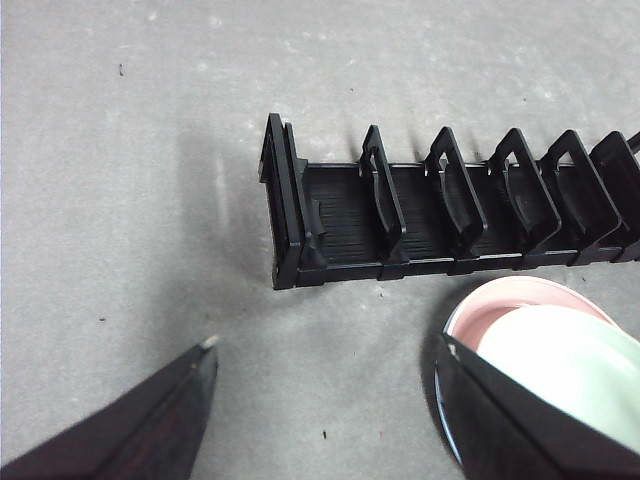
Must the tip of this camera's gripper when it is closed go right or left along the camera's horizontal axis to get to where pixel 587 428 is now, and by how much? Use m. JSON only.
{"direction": "right", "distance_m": 0.043}

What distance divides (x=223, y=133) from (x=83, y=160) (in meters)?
0.12

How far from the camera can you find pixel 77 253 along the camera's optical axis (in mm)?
349

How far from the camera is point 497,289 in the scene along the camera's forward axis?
394 millimetres

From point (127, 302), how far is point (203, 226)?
86 millimetres

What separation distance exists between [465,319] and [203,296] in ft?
0.71

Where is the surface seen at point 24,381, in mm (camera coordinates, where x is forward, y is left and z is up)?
(301, 201, -93)

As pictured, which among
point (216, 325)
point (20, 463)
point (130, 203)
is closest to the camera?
point (20, 463)

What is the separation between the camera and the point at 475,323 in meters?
0.39

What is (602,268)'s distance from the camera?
0.47 meters

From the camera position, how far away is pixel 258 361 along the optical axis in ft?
1.12

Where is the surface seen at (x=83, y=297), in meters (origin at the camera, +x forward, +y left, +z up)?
(0.335, 0.179, -0.042)

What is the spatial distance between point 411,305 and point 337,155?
167mm

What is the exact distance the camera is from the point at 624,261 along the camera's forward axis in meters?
0.47

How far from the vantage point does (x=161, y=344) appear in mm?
332

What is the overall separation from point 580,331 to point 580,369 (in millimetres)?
35

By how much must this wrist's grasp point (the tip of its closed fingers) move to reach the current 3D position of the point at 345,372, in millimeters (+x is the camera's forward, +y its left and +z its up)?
(231, -13, -73)

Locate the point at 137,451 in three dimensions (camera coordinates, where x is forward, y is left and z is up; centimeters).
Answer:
(8.1, 3.4, -3.8)

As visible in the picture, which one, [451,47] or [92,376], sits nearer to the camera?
[92,376]

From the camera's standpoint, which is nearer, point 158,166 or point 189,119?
point 158,166

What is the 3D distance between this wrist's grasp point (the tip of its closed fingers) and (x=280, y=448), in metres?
0.23

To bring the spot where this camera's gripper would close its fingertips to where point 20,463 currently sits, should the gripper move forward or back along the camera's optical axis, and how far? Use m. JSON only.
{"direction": "back", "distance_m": 0.053}

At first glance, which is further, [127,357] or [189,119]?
[189,119]

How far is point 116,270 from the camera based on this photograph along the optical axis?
0.35 meters

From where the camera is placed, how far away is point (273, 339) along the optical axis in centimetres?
35.3

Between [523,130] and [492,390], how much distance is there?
51.9 cm

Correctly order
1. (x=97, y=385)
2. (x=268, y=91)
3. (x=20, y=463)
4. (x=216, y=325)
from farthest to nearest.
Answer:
(x=268, y=91), (x=216, y=325), (x=97, y=385), (x=20, y=463)
